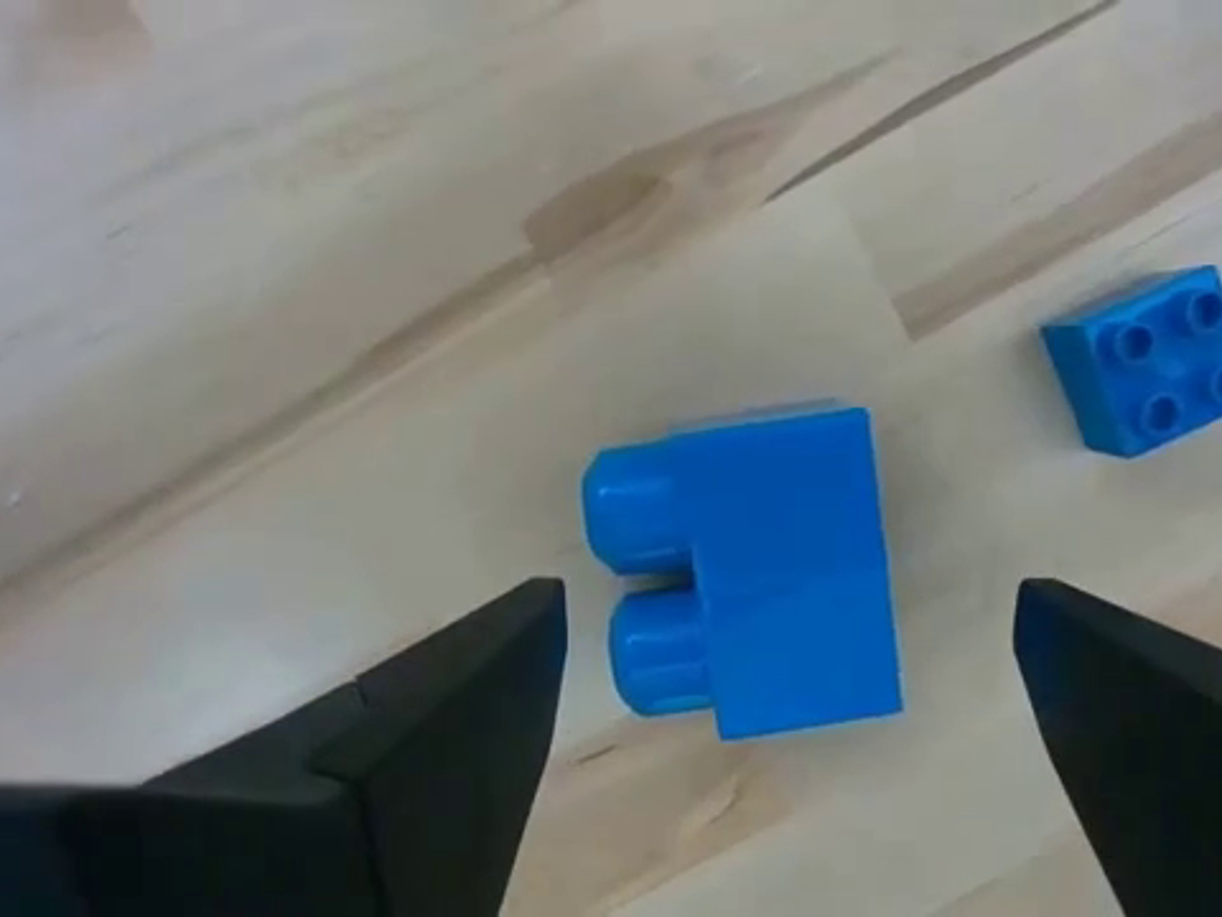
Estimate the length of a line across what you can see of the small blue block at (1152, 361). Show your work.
Physical size: about 3.3 cm
Edges: (1122, 290), (1183, 433)
Size in pixels = sqrt((1183 - 1122)^2 + (433 - 290)^2) = 155 px
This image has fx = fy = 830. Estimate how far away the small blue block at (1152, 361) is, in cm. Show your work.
Distance from the camera = focal length * physical size / size in pixels = 830 * 3.3 / 155 = 17.7 cm
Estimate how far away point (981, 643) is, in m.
0.201
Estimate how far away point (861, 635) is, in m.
0.164
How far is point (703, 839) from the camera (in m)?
0.203
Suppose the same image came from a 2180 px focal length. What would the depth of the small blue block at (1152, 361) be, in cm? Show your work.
Distance from the camera = focal length * physical size / size in pixels = 2180 * 3.3 / 155 = 46.4 cm
